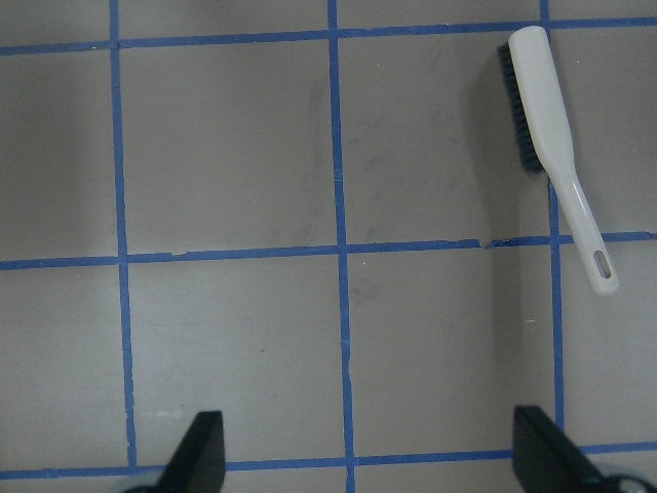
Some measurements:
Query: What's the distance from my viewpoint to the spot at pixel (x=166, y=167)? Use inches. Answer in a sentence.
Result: The range from the camera to the spot at pixel (x=166, y=167) is 20.6 inches.
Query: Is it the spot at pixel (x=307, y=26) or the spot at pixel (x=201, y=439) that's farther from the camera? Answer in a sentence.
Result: Of the pair the spot at pixel (x=307, y=26) and the spot at pixel (x=201, y=439), the one farther out is the spot at pixel (x=307, y=26).
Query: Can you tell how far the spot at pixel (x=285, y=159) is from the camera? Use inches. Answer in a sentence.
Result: By my estimate, the spot at pixel (x=285, y=159) is 20.7 inches from the camera.
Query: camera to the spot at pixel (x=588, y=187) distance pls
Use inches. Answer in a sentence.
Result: The scene depth at the spot at pixel (x=588, y=187) is 20.7 inches.
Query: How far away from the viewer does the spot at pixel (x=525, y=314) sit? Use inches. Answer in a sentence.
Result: The spot at pixel (x=525, y=314) sits 20.9 inches from the camera.
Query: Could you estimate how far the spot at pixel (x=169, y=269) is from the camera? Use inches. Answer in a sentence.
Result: The spot at pixel (x=169, y=269) appears at a camera distance of 20.8 inches.
